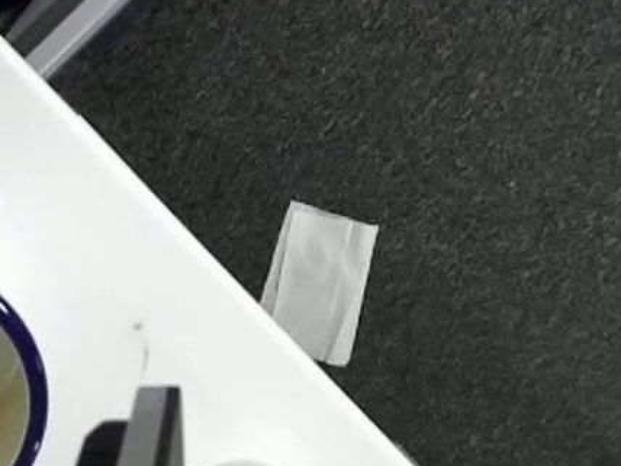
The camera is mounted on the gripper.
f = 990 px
Q1. Next, the distance between the surface at <337, 208> and the surface at <393, 0>. Answer in meters.
A1. 0.28 m.

Q2. Would you say the surface at <192, 161> lies more than 2.3 m from where the camera is? True or false?
A2. False.

Q3. Compare the depth of the surface at <238, 341> and the surface at <337, 208>; which is closer to the camera?
A3. The surface at <238, 341>.

Q4. The surface at <353, 244> is how far from the camera, in meters?
A4. 1.36 m.

Q5. Tell me the distance from the viewpoint to the surface at <399, 343>. Answer in meters.
A5. 1.42 m.

Q6. Depth-wise, which is further back, the surface at <393, 0> or the surface at <142, 323>?
A6. The surface at <393, 0>.

